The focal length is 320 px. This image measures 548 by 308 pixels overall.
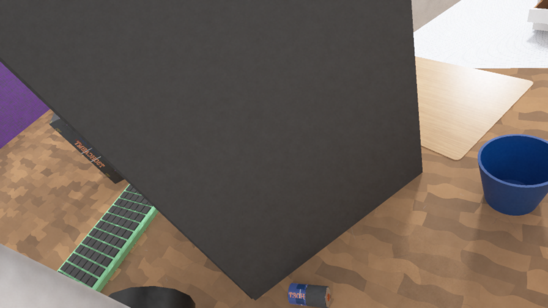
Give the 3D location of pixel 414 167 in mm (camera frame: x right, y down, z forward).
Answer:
(209, 20, 478)

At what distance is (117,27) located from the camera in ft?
0.70

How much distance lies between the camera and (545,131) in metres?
0.47

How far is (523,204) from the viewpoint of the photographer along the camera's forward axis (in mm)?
381

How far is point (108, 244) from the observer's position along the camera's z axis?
2.029 ft

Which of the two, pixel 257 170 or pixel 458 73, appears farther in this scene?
pixel 458 73

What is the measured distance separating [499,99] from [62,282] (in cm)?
64.4

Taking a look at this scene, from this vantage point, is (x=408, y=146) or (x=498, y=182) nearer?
(x=498, y=182)

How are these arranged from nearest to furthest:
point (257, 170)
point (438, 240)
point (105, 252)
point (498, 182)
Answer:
point (257, 170) → point (498, 182) → point (438, 240) → point (105, 252)

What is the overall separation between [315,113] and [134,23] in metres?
0.18

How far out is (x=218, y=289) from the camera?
48.4 centimetres

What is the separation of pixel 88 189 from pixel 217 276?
1.621 ft

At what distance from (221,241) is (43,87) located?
0.22m

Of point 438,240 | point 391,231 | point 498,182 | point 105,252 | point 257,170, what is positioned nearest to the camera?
point 257,170

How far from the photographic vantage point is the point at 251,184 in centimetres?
33.9

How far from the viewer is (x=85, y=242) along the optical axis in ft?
2.10

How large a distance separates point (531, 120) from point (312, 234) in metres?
0.38

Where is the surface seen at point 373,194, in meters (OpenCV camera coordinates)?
(0.143, 0.057, 0.461)

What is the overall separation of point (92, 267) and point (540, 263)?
2.220ft

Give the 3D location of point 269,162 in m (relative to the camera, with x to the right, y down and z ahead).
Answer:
(-0.005, 0.009, 0.335)

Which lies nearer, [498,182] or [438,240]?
[498,182]

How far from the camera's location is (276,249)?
415mm

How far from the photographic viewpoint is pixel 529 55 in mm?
1748
